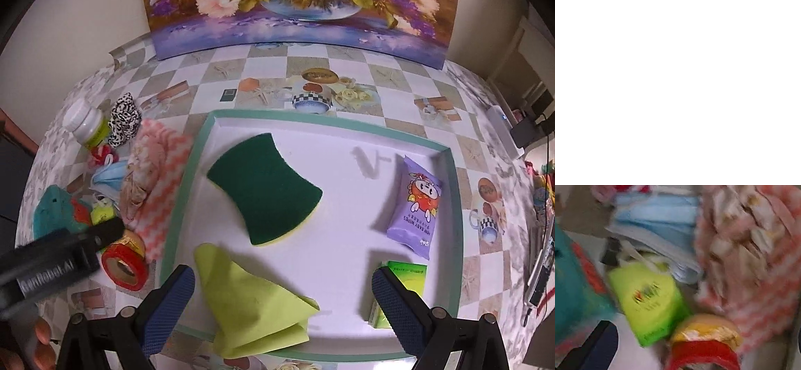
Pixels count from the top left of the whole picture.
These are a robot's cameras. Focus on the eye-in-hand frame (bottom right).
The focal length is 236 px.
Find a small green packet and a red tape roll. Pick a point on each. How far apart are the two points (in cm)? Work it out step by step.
Small green packet: at (650, 302), depth ≈ 16.7 cm
Red tape roll: at (704, 369), depth ≈ 17.8 cm
Offset across the image ≈ 7.1 cm
Depth offset = 17.8 − 16.7 = 1.1 cm
Straight-line distance = √(offset across the image² + depth offset²) = √(7.1² + 1.1²) = 7.2 cm
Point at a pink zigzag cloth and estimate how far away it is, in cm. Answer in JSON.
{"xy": [761, 259], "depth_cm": 15.6}
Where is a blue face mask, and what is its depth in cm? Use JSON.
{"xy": [656, 221], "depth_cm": 18.6}
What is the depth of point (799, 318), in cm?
17.1
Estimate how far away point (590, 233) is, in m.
0.20
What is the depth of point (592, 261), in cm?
19.5
